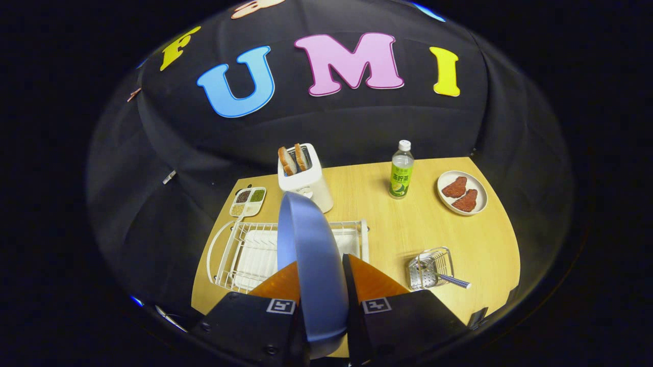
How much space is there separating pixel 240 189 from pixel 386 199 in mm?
595

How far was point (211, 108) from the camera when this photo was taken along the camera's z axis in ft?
1.47

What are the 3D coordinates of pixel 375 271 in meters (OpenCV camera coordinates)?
(0.032, 0.067, 0.104)

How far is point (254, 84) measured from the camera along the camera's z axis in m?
0.41

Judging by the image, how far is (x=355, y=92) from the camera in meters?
0.47

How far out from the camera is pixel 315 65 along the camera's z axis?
0.38 metres

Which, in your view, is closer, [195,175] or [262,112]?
[262,112]

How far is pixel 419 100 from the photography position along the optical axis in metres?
0.47

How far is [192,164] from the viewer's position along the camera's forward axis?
63.7 centimetres

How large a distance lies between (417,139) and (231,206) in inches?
32.44

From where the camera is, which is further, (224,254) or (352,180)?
(352,180)

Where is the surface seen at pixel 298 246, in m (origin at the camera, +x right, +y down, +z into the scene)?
(-0.021, 0.042, 0.101)

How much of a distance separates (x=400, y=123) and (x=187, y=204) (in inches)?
45.65

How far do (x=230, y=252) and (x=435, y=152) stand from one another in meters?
0.95

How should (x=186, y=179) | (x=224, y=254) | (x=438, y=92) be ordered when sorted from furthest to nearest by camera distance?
1. (x=186, y=179)
2. (x=438, y=92)
3. (x=224, y=254)

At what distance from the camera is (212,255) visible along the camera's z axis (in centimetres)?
42.8

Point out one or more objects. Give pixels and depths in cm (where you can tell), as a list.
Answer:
- spoon (449, 278)
- dish rack (240, 255): 42.6 cm
- basket (431, 267): 30.1 cm
- plate (311, 255): 9.9 cm

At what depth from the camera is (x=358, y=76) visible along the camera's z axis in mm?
418
